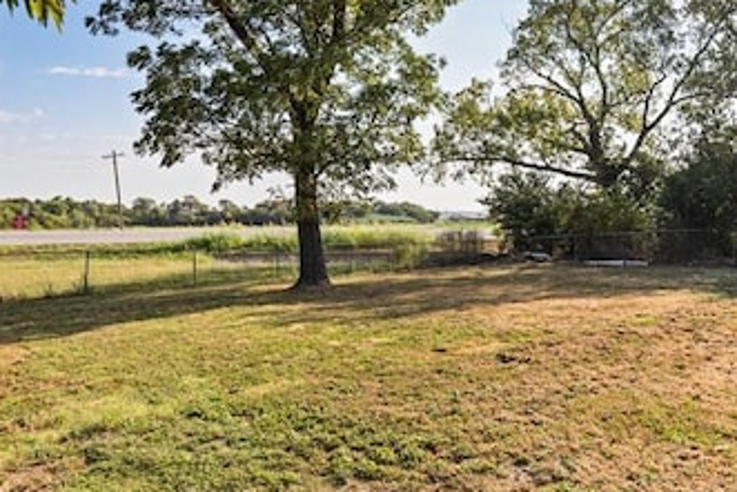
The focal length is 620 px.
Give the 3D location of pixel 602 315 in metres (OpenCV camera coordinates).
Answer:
(3.46, 1.00, 8.87)

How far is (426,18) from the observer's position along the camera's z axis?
46.4ft

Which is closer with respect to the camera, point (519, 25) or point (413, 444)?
point (413, 444)

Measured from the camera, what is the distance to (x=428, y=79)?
13874 mm

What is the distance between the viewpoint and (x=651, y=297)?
34.5ft

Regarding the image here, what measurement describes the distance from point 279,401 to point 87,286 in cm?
1210

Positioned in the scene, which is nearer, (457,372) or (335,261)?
(457,372)

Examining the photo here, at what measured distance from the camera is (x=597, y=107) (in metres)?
21.2

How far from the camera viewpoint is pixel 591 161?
69.9 feet

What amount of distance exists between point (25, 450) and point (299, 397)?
2.04m

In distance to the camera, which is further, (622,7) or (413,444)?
(622,7)

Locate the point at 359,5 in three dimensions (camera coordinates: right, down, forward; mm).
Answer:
(-137, -5383, 13685)

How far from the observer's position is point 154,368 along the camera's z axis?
7.12m

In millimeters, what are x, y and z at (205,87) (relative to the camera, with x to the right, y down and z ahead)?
(-3235, -3247, 12874)

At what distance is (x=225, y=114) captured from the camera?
12940 millimetres

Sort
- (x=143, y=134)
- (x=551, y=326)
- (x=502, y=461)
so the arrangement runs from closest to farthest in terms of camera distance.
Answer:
(x=502, y=461) < (x=551, y=326) < (x=143, y=134)

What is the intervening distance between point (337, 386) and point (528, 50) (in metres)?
18.3

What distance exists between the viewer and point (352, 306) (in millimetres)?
11331

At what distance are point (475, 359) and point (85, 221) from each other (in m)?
63.8

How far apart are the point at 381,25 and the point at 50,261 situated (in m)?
20.3

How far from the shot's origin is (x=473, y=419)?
4.78 m

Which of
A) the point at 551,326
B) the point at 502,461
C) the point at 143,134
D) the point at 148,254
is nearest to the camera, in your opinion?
the point at 502,461

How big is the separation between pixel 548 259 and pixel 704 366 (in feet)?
47.0
